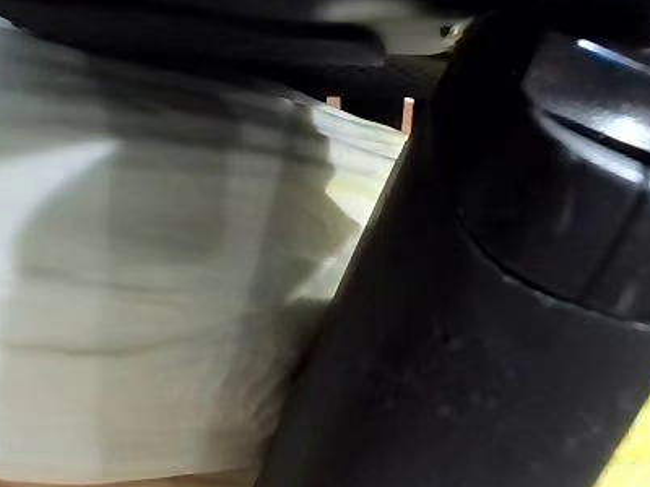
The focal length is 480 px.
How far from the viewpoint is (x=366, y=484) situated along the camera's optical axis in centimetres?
5.7

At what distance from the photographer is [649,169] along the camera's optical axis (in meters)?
0.044

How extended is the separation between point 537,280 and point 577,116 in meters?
0.016

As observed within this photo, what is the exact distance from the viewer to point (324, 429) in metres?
0.060

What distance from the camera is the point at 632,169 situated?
43mm

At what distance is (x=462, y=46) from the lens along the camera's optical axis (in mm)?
52

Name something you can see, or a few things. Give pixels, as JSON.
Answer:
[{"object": "pale cabbage", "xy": [47, 286]}]

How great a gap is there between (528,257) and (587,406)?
0.017 metres

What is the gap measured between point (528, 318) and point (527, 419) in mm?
12

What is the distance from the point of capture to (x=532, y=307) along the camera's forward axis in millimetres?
45

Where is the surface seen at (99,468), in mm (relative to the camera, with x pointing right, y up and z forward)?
(-32, -32, 71)

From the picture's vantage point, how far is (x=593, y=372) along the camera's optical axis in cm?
4.6

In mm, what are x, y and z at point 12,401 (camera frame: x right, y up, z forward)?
(-45, -23, 72)

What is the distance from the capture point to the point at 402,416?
52mm

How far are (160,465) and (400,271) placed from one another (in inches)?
1.92
